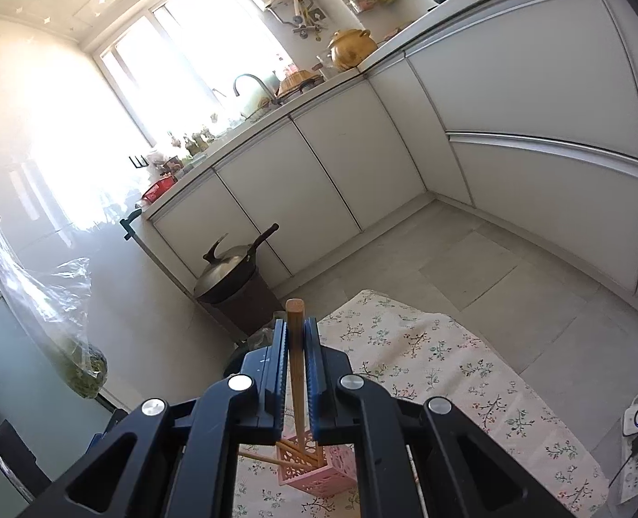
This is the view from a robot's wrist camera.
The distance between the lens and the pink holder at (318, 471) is 26.3 cm.
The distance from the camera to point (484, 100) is 55.9 cm.
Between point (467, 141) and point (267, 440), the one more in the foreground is point (267, 440).
